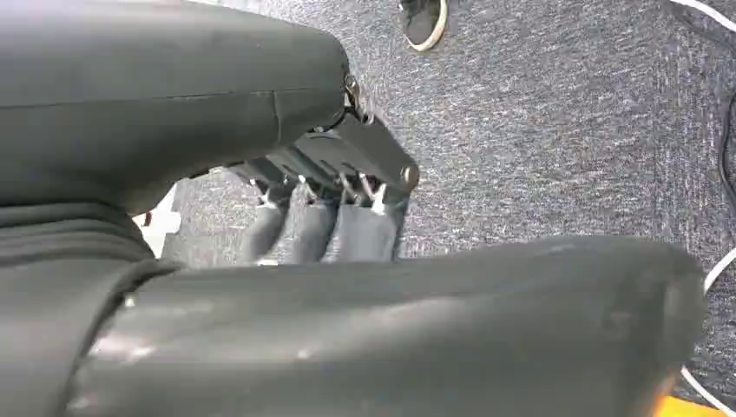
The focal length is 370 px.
point (680,144) depth (from camera): 327 mm
distance between point (604,36) and point (570,37): 31 mm
point (475,197) z-depth: 418 mm
